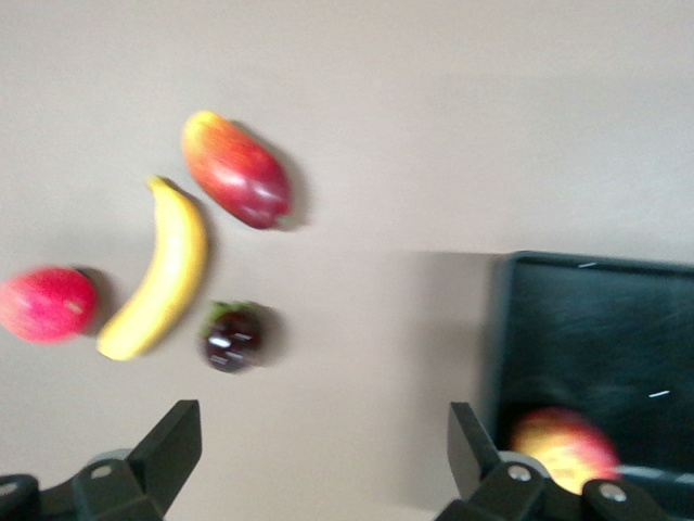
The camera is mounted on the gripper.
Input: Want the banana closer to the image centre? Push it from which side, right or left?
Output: left
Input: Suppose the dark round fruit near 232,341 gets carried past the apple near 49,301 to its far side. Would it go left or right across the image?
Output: left
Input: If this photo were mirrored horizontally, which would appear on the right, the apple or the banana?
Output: the apple
